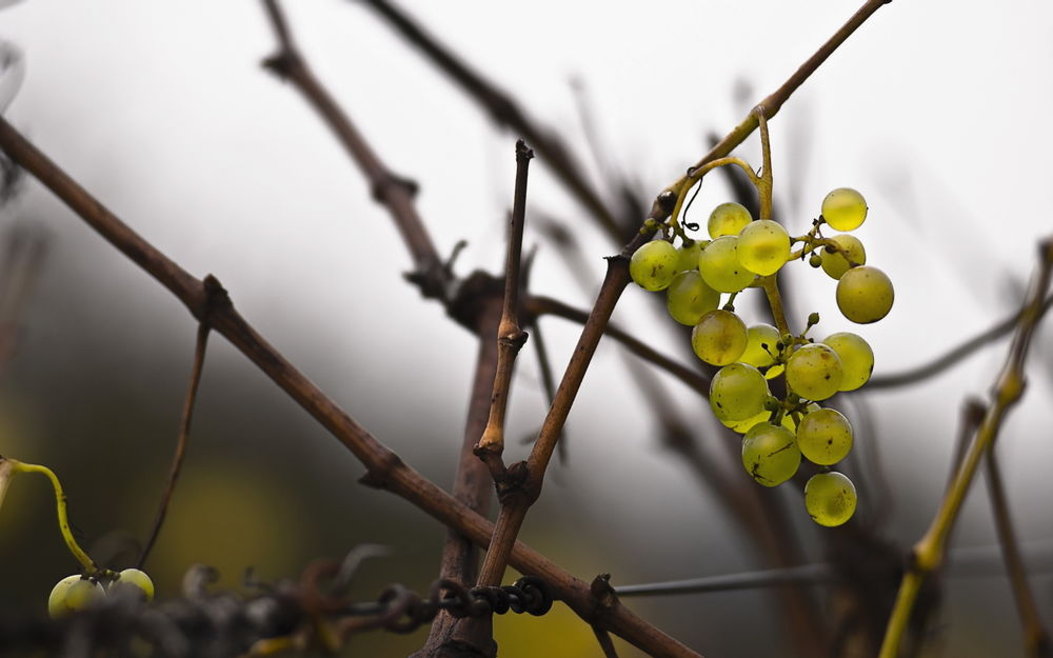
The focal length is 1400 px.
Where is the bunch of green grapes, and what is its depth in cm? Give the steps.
Location: (775, 345)
Endpoints: (734, 203), (832, 525)
Span in pixels = √((832 − 734)² + (525 − 203)²) = 337 px
Actual span ≈ 8.1 cm
Depth = focal length × actual span ÷ span in pixels = 1400 × 8.1 ÷ 337 = 33.6 cm
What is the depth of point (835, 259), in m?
0.337
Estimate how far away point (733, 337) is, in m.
0.335
